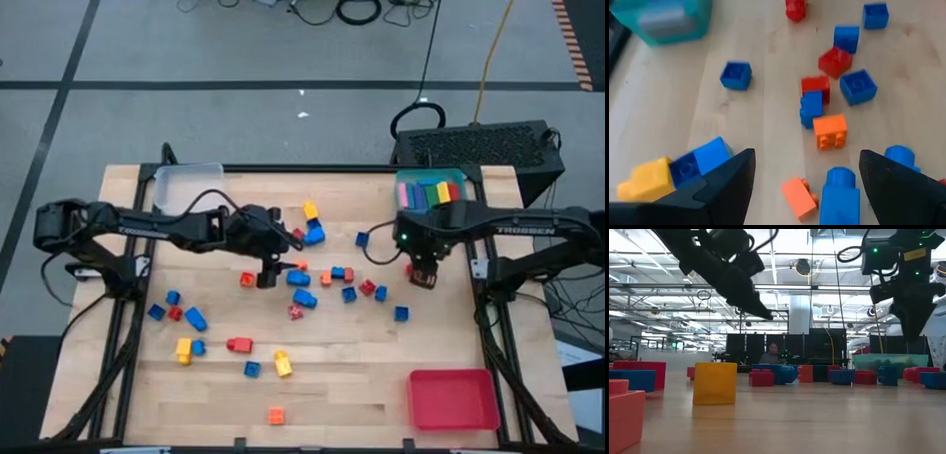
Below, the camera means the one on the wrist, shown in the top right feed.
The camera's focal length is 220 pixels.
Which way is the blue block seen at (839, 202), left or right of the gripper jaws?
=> For the blue block seen at (839, 202), it's right.
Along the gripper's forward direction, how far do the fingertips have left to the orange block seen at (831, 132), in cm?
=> The orange block seen at (831, 132): 10.4 centimetres.
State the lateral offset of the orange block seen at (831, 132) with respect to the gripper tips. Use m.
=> It's 0.031 metres to the right.
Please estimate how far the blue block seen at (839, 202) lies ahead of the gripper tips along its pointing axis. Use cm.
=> Close to 5.3 centimetres.
